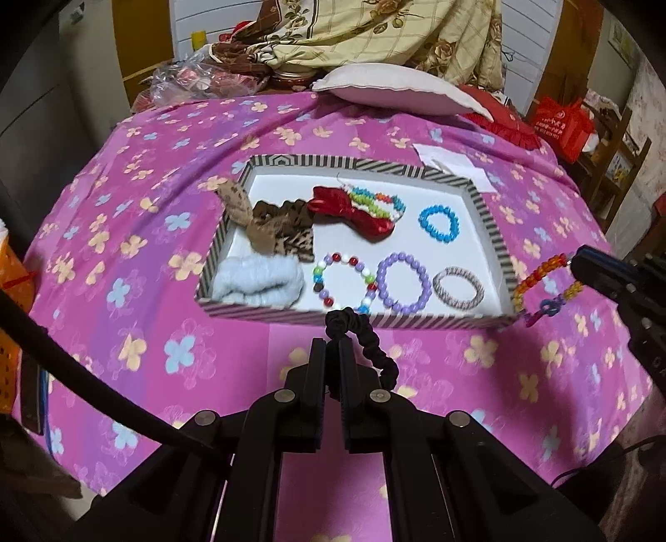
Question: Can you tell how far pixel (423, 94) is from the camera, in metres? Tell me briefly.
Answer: In this image, the depth of pixel (423, 94) is roughly 0.418 m.

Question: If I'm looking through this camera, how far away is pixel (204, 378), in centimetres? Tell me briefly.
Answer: From the lens, pixel (204, 378) is about 20.0 cm away.

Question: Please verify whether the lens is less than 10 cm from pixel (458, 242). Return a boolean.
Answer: false

